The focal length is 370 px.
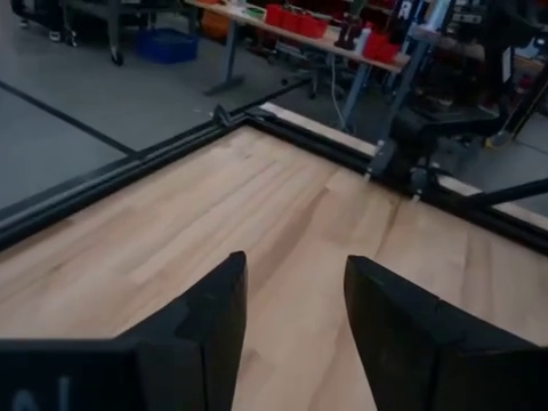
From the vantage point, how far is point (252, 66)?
14.294 feet

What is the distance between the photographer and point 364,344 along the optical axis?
91mm

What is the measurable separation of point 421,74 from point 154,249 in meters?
3.063

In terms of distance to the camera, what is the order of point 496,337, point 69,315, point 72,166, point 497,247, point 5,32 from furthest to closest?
point 5,32 > point 72,166 > point 497,247 > point 69,315 > point 496,337

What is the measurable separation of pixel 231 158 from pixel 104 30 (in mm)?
3817

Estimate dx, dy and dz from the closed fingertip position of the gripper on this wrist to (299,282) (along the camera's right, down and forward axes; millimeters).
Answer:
(27, 84, 390)

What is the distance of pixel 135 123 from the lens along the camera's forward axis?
8.476ft

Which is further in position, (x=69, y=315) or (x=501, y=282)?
(x=501, y=282)

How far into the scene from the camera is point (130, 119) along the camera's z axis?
261.4 centimetres

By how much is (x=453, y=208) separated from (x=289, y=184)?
344mm

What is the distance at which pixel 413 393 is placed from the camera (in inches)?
2.68

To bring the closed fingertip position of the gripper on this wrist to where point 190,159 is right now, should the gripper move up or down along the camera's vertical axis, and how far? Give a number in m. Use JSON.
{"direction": "up", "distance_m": 0.107}

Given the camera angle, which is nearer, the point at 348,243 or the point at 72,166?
the point at 348,243

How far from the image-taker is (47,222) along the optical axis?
0.470m

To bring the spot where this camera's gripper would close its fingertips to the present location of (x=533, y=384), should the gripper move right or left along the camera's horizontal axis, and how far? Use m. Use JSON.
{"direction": "right", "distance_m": 0.021}

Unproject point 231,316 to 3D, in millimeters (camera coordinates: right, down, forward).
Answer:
(-9, 24, 78)

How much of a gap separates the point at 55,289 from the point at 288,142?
1.922 feet

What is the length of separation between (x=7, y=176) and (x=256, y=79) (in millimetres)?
2734

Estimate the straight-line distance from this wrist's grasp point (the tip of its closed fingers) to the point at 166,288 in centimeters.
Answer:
36.6

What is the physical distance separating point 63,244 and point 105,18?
12.137 feet

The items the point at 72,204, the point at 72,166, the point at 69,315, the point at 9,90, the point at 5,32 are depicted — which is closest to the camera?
the point at 69,315

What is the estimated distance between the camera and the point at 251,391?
0.362m

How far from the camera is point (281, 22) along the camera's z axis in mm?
2798

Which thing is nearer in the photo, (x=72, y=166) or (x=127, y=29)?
(x=72, y=166)

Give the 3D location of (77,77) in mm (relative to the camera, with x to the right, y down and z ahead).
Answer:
(-1623, -1060, 3008)

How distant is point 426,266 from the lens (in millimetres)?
596

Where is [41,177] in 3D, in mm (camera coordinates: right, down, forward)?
(-1185, -143, 1853)
